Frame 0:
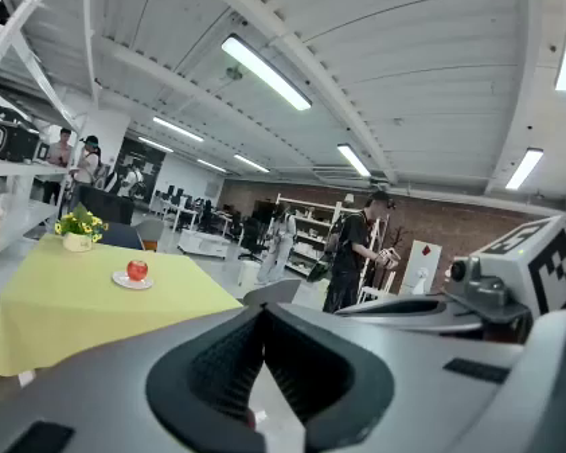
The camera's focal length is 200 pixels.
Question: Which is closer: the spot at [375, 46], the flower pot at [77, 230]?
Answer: flower pot at [77, 230]

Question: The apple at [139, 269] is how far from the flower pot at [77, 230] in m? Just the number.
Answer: 0.36

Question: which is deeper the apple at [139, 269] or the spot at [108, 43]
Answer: spot at [108, 43]

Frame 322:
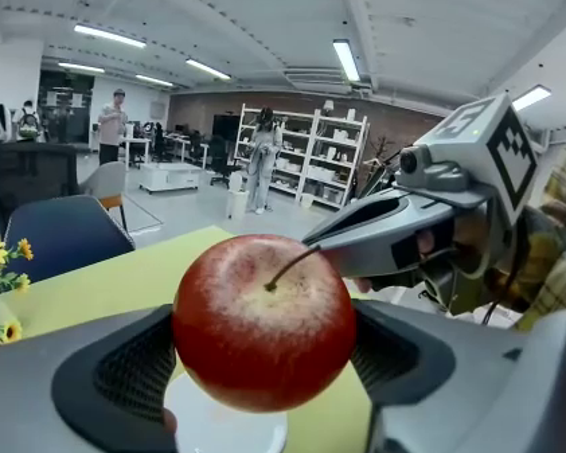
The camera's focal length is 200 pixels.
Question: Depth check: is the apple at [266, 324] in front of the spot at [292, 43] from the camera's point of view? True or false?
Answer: true

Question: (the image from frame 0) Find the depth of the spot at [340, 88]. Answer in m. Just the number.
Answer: 2.17

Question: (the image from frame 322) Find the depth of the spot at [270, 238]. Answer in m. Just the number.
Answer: 0.08

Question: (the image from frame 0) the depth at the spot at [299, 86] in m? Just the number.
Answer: 2.35

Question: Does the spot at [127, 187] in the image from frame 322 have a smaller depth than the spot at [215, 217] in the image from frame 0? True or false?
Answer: true

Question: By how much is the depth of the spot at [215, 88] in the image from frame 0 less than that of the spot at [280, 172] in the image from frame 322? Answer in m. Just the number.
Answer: 1.94

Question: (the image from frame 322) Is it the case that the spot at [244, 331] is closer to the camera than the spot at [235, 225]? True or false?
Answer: true

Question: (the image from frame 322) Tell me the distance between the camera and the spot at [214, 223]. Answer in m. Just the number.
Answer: 2.49

